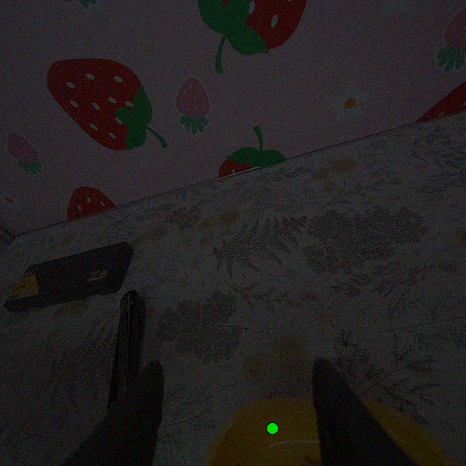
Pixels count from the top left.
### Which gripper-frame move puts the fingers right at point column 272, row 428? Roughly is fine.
3 cm to the right, then 16 cm down, then 6 cm forward

